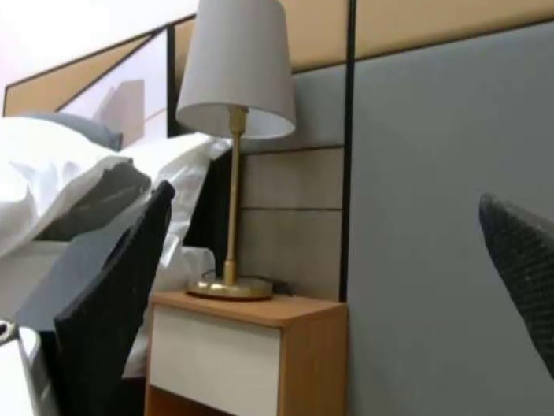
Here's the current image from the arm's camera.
Prompt: Measure how far the surface at (49, 203) and the surface at (411, 242) are from each other. In cm, please.
Response: Around 72.1 cm, point to point.

Prompt: Are the camera and the surface at (53, 78) separated by more than 100 cm? (yes/no)
Response: Yes

Prompt: Tell me how far into the scene the surface at (49, 203) sits, measured from the camera. In cm, please.
Response: The surface at (49, 203) sits about 72.4 cm away.

Prompt: What's the distance to the surface at (280, 291) from the camera position in cm?
Response: 100.8 cm from the camera.

Prompt: How far off is the surface at (411, 242) from whoever took this picture in cm?
Response: I'd estimate 82.2 cm.

Prompt: How far back from the lens is the surface at (507, 235) in cm?
Response: It's 10.7 cm away.

Prompt: Less than 29 cm from the camera: is that where the surface at (277, 325) is? (yes/no)
Response: No

